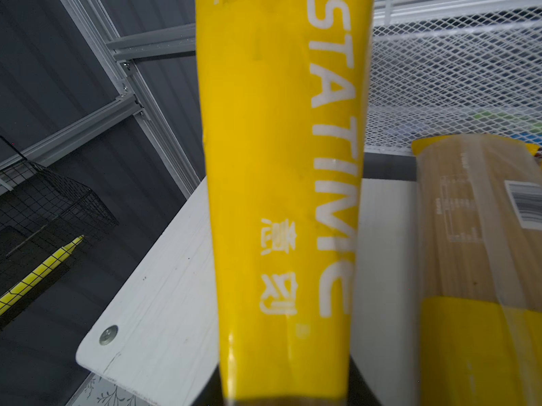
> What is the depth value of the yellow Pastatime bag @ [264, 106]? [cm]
5.3 cm from the camera.
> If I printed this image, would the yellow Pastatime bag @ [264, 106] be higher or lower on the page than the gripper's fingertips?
In the image, the yellow Pastatime bag @ [264, 106] appears higher than the gripper's fingertips.
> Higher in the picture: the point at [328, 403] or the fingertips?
The fingertips are higher in the picture.
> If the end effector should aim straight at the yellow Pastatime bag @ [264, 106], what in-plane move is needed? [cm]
Move the gripper 0.4 cm to the left and 8.2 cm up.
